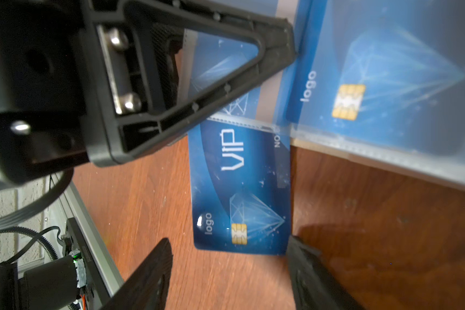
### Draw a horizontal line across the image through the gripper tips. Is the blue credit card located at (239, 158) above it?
Yes.

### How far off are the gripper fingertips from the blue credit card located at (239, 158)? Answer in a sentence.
The Euclidean distance from the gripper fingertips to the blue credit card located at (239, 158) is 44 millimetres.

